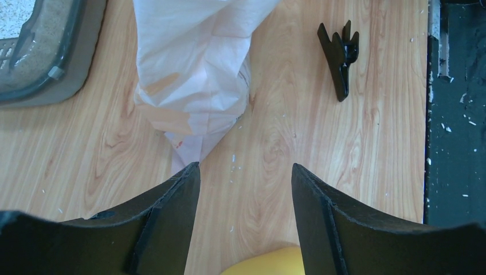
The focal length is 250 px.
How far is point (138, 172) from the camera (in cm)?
29.9
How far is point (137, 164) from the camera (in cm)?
30.2
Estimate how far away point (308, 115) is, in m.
0.296
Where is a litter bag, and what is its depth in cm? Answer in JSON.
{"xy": [184, 75], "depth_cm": 17.6}
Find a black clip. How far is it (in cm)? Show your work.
Location: (341, 50)
Edge pixels: (328, 63), (358, 54)
Size in pixels = √((358 - 328)² + (63 - 54)²) = 31 px
Physical size ≈ 3.4 cm
Depth = focal length × physical size / size in pixels = 250 × 3.4 / 31 = 27.4 cm
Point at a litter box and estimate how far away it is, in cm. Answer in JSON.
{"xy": [49, 28], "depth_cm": 26.3}
